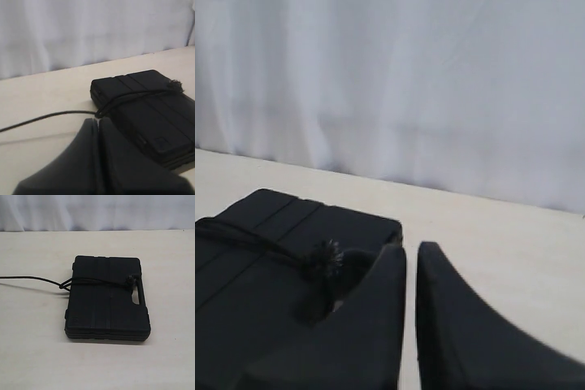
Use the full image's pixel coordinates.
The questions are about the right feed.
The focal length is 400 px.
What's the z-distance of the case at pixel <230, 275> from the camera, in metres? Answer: 0.374 m.
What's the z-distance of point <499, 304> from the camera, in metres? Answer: 0.460 m.
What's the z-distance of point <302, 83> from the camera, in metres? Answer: 0.724 m.
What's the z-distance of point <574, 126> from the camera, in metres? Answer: 0.613 m.
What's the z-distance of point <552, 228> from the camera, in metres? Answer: 0.635 m.
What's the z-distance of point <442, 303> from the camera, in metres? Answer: 0.082 m.
